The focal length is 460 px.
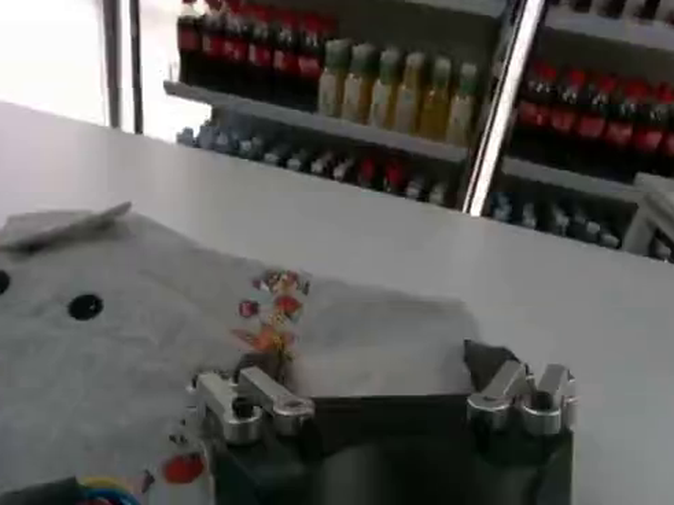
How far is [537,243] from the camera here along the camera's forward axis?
47.3 centimetres

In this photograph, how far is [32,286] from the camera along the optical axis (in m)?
0.282

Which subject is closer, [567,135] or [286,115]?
[567,135]

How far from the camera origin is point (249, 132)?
1.493 metres

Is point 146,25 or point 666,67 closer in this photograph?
point 666,67

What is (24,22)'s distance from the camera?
2136mm

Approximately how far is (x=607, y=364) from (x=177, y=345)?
0.275 m

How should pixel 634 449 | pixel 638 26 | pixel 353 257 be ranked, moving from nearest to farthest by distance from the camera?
pixel 634 449, pixel 353 257, pixel 638 26

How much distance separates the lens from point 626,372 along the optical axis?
29.1cm

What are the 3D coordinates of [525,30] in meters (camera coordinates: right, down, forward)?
(0.402, -0.473, 0.949)

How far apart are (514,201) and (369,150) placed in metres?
0.469

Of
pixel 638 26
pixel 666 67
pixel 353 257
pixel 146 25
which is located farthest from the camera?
pixel 146 25

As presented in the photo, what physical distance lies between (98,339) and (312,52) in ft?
3.758

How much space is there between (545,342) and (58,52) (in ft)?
8.224

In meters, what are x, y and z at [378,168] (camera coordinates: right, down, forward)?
(0.123, -0.246, 1.332)

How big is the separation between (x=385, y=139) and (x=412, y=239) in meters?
0.856

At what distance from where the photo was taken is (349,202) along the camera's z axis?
0.488 meters

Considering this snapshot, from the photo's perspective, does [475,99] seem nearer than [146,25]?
Yes

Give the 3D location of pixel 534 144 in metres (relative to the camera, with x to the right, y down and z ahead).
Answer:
(0.522, -0.284, 1.169)

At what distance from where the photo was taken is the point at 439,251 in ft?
1.342

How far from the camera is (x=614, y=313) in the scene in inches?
14.19

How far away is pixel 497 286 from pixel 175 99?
6.544 ft

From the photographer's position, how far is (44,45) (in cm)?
215.4
